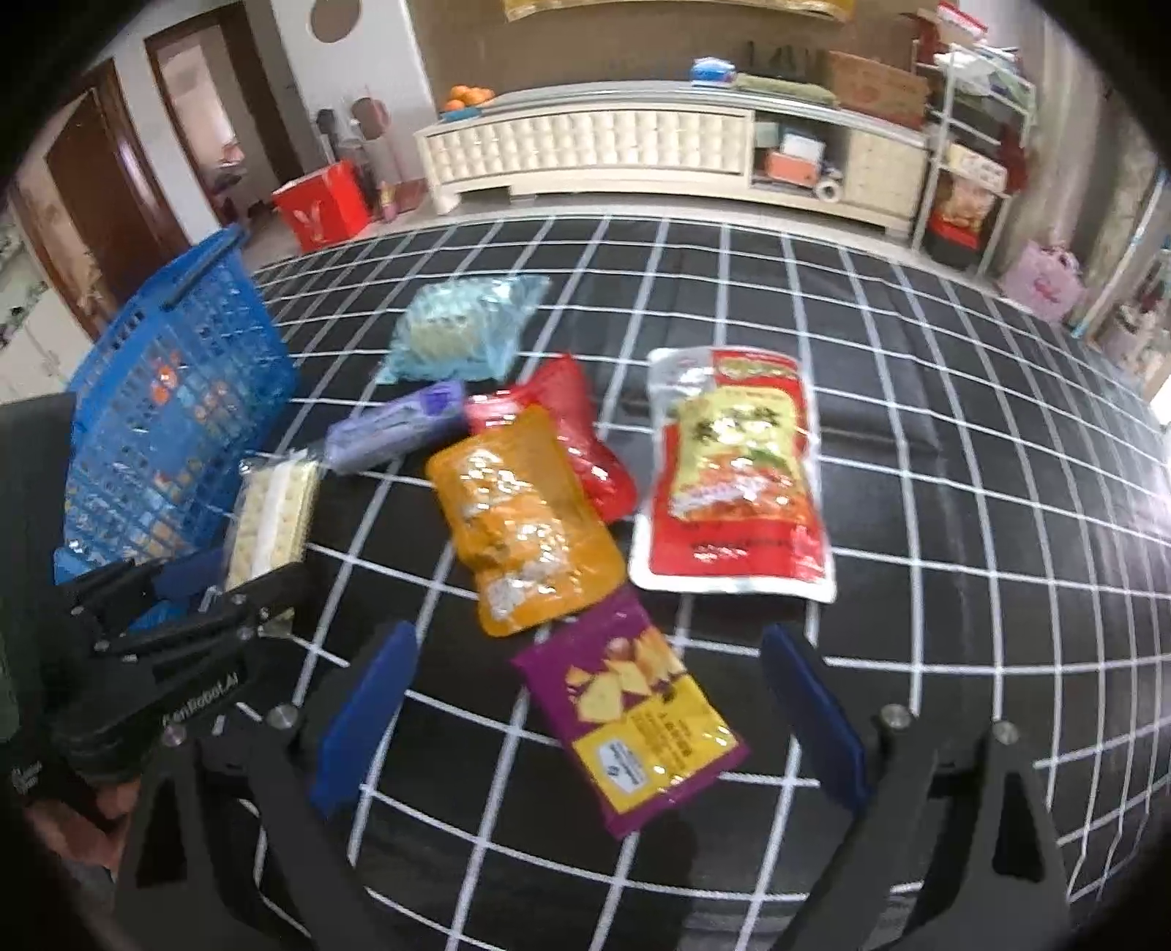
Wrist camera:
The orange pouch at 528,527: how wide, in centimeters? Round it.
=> Roughly 6cm
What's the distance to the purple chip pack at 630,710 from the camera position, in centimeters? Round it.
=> Roughly 14cm
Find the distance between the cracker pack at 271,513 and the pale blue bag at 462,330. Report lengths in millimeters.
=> Roughly 140mm
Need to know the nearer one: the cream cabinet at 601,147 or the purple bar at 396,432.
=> The purple bar
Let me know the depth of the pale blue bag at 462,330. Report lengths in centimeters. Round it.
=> Roughly 23cm
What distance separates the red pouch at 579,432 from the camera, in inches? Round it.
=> Roughly 8in
